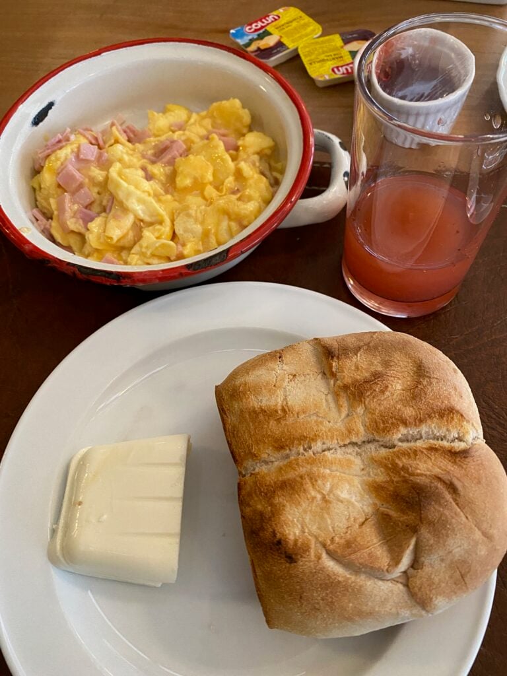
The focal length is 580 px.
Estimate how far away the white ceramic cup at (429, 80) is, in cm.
29.0
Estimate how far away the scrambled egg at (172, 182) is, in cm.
32.2
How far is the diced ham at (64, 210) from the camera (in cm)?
31.6
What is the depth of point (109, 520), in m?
0.241
